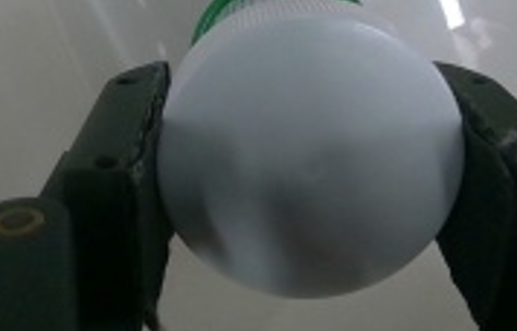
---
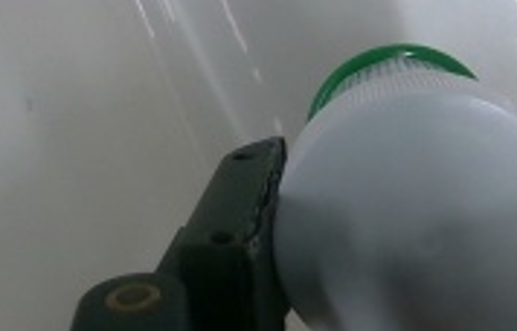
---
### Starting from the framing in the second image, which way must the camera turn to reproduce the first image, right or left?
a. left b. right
b

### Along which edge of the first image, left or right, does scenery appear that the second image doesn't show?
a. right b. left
a

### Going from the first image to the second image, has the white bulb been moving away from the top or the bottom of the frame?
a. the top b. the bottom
a

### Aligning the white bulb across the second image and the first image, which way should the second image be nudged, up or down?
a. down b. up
b

